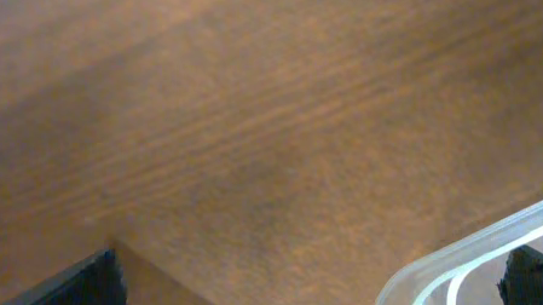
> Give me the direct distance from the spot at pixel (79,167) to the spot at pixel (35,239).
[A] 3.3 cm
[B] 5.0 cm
B
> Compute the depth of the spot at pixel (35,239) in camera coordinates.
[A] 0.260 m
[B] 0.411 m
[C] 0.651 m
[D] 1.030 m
A
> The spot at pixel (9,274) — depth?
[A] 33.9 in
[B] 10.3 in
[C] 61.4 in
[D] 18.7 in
B
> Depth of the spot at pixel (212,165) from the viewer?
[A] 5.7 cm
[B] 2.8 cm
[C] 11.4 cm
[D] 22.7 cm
D
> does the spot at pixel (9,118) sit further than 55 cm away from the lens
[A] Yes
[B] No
B
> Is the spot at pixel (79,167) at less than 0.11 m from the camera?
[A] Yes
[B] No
B
